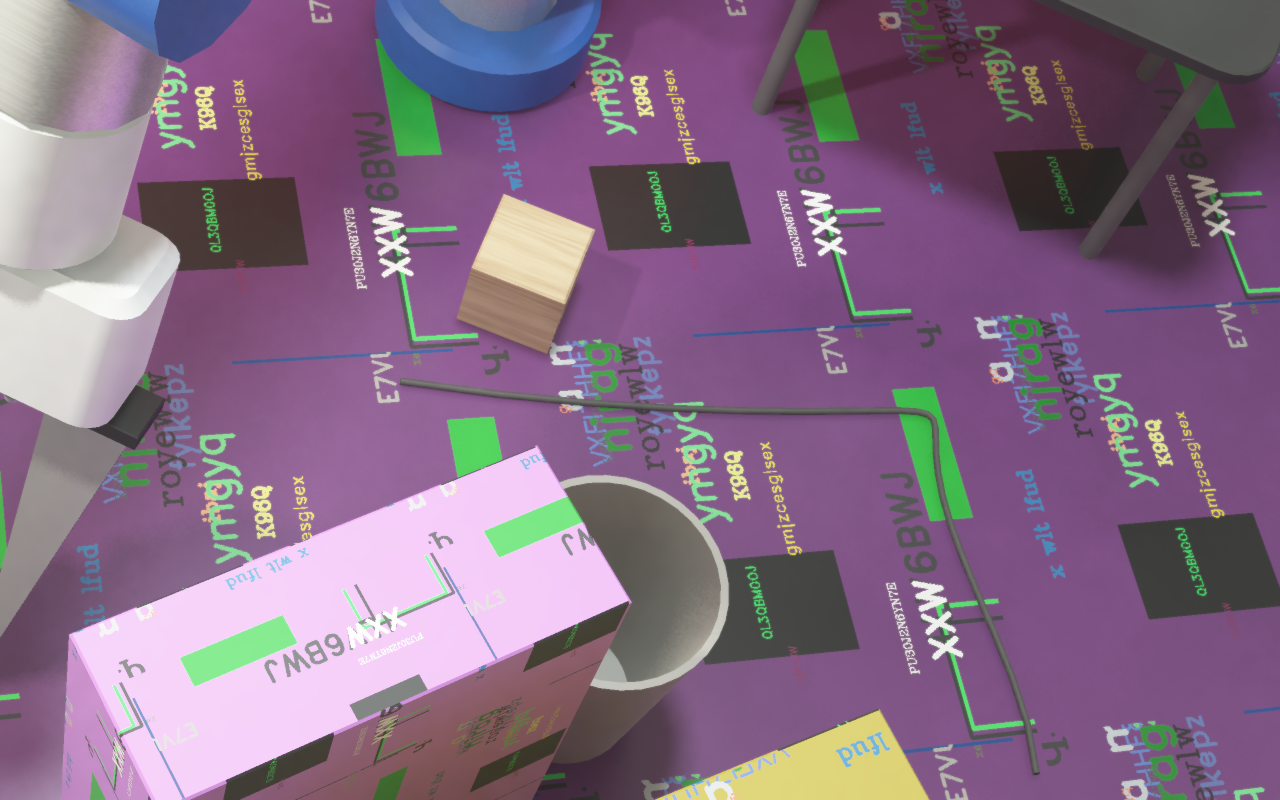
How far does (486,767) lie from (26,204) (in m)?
0.250

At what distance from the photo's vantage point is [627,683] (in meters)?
0.831

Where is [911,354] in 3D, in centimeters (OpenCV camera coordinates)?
(12.1, -2.0, 105.7)

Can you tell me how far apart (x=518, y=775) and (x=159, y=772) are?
0.187 meters

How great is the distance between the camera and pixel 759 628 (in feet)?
3.180

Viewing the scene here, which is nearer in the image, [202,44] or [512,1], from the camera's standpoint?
[202,44]

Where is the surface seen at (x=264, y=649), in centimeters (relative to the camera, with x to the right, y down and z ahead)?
(-10.9, 7.2, 68.5)

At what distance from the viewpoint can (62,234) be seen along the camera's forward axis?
67.4 centimetres

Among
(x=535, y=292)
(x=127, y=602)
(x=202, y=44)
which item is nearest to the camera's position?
(x=202, y=44)

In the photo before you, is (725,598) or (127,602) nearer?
(725,598)

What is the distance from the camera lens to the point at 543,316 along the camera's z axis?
39.03 inches

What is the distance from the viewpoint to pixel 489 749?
77.3 centimetres

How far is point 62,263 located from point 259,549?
0.897 ft

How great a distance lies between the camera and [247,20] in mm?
1069

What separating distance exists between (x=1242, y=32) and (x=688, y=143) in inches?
9.98

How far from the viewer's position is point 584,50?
107.1cm

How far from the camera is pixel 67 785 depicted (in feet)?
2.501

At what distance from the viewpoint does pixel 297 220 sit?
1020mm

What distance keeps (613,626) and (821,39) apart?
487 millimetres

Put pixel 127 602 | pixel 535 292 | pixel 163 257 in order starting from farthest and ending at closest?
pixel 535 292, pixel 127 602, pixel 163 257

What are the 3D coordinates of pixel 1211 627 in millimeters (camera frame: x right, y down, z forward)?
(246, 98, 1019)

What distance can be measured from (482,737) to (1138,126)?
1.816ft

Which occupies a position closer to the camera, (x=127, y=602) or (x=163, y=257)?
(x=163, y=257)
